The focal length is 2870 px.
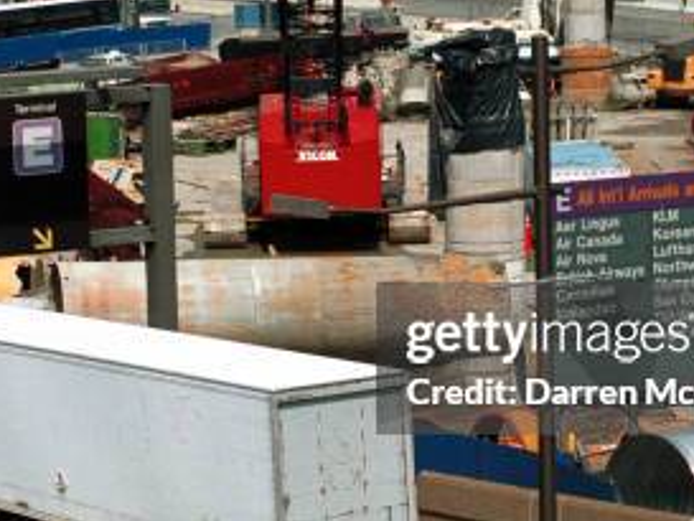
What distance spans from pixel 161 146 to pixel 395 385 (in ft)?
36.6

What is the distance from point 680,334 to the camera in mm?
44964

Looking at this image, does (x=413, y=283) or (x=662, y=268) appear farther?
(x=413, y=283)

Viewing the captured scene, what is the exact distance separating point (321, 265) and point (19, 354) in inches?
777

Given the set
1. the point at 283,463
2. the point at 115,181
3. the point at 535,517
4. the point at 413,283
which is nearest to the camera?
the point at 283,463

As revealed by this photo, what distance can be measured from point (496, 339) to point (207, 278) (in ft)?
23.2

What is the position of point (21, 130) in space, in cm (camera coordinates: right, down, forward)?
(-486, -194, 4278)

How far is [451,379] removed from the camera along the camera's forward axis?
50.6m

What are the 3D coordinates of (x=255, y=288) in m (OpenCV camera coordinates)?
(-1.79, 0.55, 56.13)

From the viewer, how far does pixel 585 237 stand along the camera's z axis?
1742 inches

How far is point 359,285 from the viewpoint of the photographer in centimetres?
5649

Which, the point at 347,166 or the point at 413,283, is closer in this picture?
the point at 413,283

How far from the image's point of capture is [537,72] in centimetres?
2856

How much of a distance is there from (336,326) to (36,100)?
1431 cm

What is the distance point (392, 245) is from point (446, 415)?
23.8 m

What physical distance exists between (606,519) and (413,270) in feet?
67.7

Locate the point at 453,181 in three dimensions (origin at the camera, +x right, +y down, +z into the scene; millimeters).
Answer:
(2457, -1816, 66244)

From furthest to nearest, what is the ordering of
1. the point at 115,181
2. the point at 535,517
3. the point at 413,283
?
the point at 115,181 → the point at 413,283 → the point at 535,517

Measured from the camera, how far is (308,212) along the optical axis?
2958 cm

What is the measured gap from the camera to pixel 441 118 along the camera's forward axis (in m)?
67.1

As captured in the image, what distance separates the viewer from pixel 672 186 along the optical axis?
45.2m

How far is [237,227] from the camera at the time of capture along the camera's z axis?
235ft

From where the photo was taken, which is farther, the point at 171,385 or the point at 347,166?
the point at 347,166
